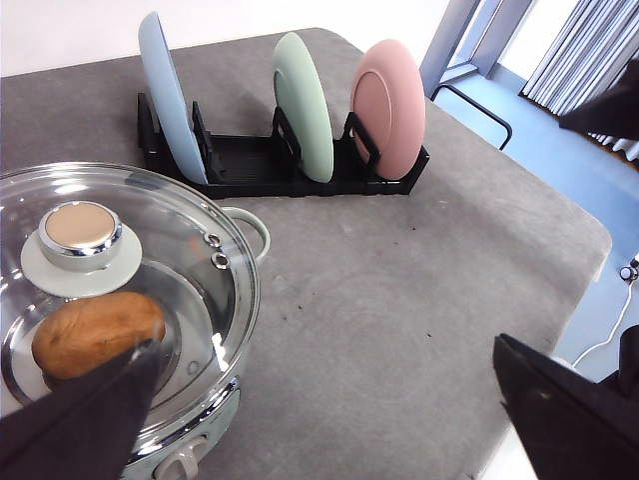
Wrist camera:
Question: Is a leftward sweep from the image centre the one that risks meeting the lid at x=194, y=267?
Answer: yes

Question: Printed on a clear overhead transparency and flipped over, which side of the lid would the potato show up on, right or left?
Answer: right

